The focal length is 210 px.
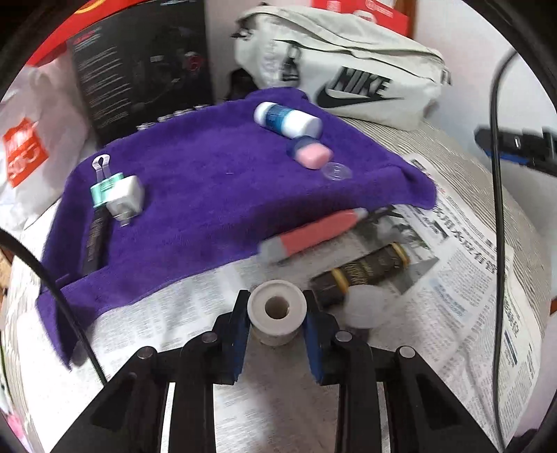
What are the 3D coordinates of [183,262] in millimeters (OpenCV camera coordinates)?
(-55, 12, 120)

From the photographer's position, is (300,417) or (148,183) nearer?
(300,417)

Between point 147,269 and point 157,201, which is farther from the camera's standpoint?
point 157,201

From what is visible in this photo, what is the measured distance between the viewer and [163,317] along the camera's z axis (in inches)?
4.80

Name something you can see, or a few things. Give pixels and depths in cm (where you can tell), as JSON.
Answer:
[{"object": "small hollow-cored tape roll", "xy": [277, 311], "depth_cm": 10.9}, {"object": "newspaper", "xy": [463, 296]}]

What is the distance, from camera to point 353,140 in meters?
0.19

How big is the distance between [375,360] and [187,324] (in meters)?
0.11

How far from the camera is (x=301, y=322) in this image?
93mm

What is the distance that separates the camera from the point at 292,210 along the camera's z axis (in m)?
0.13

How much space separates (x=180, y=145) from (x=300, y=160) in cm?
15.3

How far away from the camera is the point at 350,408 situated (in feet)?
0.15

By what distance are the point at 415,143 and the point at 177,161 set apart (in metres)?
0.35

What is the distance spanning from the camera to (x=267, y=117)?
0.22 m

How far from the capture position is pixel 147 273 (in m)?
0.11

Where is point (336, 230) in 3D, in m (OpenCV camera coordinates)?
(0.044, -0.009, 0.149)

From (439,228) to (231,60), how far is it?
1.471 feet

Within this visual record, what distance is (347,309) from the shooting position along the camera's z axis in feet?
0.36
